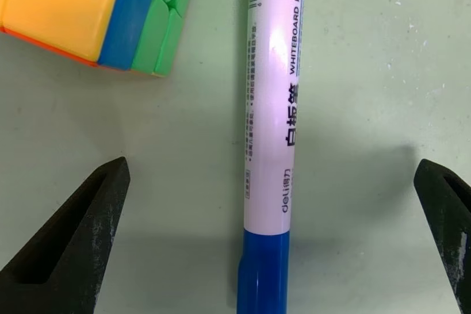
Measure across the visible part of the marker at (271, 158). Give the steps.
Real span ≈ 1.5 cm
Opposite edges: (245, 157), (294, 159)
Span in pixels = sqrt((294 - 245)^2 + (159 - 157)^2) = 49 px
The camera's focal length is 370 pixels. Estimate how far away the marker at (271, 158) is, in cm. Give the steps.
Distance = focal length * real span / span in pixels = 370 * 1.5 / 49 = 11.3 cm
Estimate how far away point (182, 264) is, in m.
0.14
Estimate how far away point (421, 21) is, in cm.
11.9
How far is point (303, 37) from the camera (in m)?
0.12
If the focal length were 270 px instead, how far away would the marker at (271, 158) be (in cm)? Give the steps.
Distance = focal length * real span / span in pixels = 270 * 1.5 / 49 = 8.3 cm
